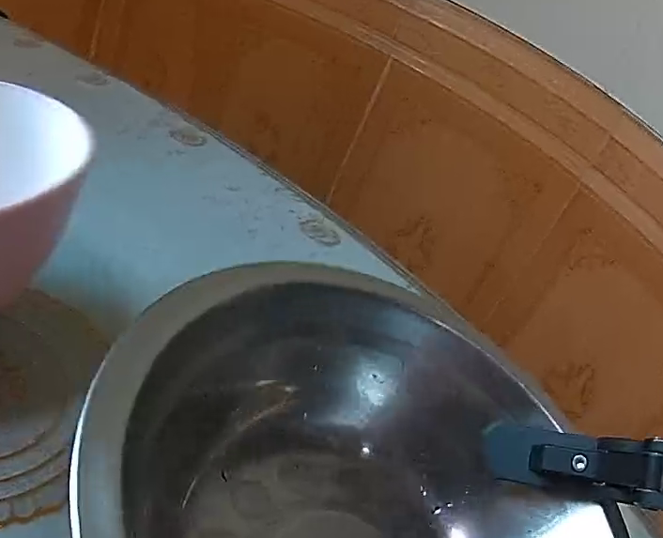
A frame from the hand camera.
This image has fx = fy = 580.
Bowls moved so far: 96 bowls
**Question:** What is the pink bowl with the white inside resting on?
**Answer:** It is on a round, brownish patterned mat or board on the table.

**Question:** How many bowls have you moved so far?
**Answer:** 96 bowls

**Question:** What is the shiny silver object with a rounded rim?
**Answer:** A metal bowl

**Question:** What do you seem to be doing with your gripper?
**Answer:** Gripping or handling a metal bowl

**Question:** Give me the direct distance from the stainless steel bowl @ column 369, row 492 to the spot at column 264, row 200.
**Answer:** Roughly 218 mm

